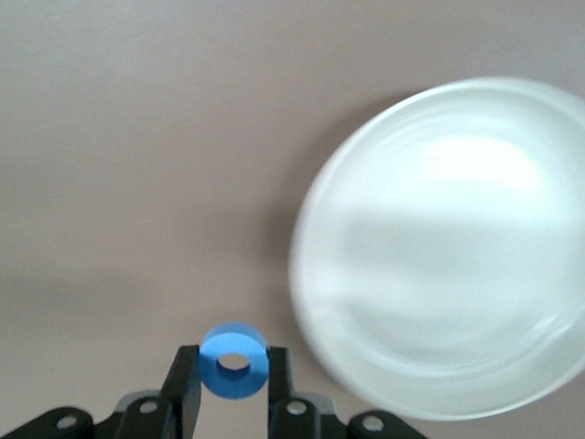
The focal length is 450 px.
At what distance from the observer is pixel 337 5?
0.812 ft

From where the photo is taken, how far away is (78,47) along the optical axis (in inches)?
9.46

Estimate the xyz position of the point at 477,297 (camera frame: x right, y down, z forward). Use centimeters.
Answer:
(11.5, 4.9, 28.7)

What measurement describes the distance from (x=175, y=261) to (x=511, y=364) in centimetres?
22.0

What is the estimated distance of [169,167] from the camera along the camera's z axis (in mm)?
258

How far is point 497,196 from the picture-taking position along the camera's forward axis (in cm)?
27.3

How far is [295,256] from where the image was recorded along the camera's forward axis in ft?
0.813

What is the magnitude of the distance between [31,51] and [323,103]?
16.6 centimetres

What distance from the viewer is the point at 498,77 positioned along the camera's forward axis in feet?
0.863

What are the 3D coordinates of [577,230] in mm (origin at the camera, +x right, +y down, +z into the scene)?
(170, 7, 277)

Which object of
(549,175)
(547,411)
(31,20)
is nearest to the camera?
(31,20)

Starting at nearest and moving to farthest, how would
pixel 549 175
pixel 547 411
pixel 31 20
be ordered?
1. pixel 31 20
2. pixel 549 175
3. pixel 547 411

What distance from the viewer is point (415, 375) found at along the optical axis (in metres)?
0.289

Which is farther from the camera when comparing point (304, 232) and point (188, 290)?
point (188, 290)

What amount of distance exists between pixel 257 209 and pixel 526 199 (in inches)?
6.29

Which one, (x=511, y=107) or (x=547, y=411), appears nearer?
(x=511, y=107)

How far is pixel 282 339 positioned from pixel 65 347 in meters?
0.137

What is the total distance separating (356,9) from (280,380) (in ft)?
0.670

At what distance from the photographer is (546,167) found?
0.268 m

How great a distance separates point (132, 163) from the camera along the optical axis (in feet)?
0.840

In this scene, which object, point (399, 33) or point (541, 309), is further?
point (541, 309)

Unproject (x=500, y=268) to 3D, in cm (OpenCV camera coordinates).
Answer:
(12.7, 3.0, 28.4)

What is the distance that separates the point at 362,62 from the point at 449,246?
121mm
